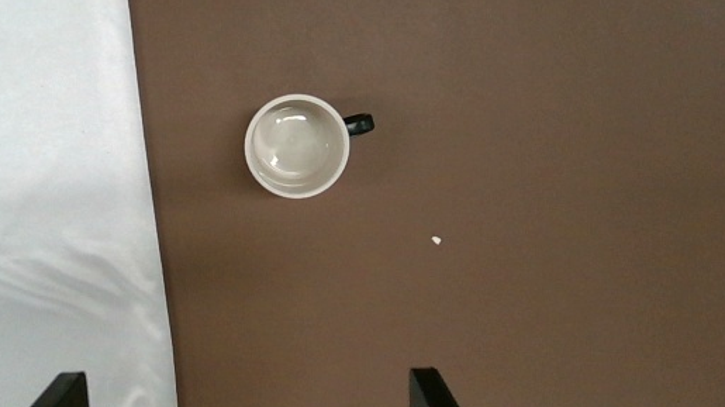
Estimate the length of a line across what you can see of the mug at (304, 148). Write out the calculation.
Actual span ≈ 10.6 cm
Opposite edges: (248, 130), (345, 161)
Span in the image = √((345 − 248)² + (161 − 130)²) = 102 px
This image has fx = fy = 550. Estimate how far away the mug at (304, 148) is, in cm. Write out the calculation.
Distance from the camera = focal length × actual span ÷ span in the image = 550 × 10.6 ÷ 102 = 57.2 cm
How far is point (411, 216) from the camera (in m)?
0.583
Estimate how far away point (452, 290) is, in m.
0.597
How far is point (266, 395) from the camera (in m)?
0.608
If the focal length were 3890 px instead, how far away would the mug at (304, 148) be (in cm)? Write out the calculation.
Distance from the camera = focal length × actual span ÷ span in the image = 3890 × 10.6 ÷ 102 = 404.3 cm
